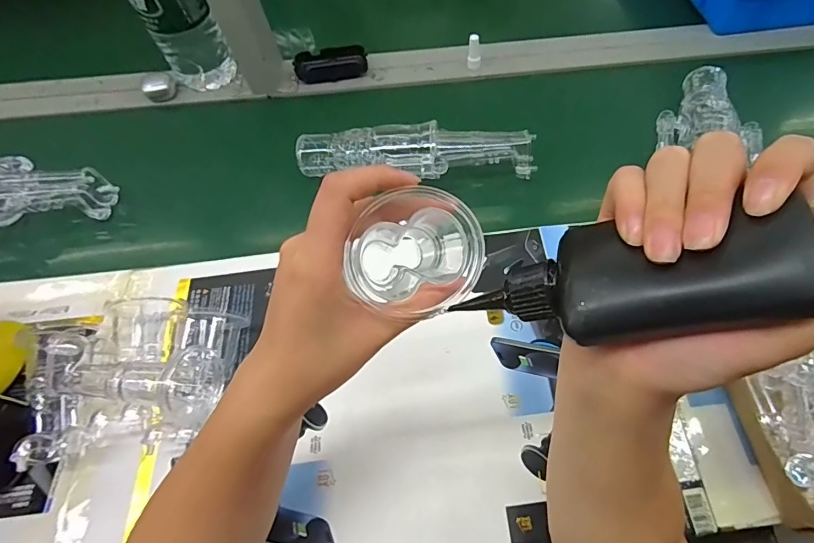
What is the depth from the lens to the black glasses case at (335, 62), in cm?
69.5
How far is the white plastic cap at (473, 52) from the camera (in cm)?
67.9
